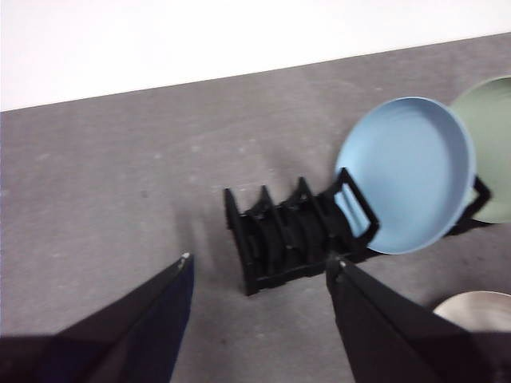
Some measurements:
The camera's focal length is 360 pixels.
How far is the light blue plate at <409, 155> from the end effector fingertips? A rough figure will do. 400 millimeters
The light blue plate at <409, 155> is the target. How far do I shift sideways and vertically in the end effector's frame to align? right 193 millimeters, then down 50 millimeters
